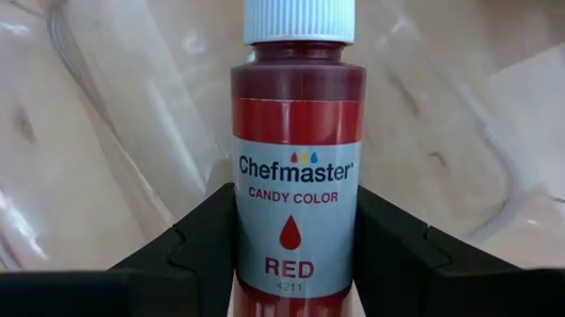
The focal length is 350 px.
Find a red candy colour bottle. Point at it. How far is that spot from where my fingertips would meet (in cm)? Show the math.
Where the fingertips would meet: pixel (296, 203), depth ≈ 10.9 cm
Red candy colour bottle: pixel (297, 89), depth ≈ 8.6 cm
Forward = object depth − fingertip depth = 8.6 − 10.9 = -2.3 cm
Right of the fingertips ≈ -0.2 cm
Down from the fingertips ≈ -3.2 cm
Distance = √(forward² + right² + down²) = √((-2.3)² + (-0.2)² + (-3.2)²) = 3.9 cm
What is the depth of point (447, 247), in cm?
6.6
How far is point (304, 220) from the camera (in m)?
0.090
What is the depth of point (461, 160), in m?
0.176
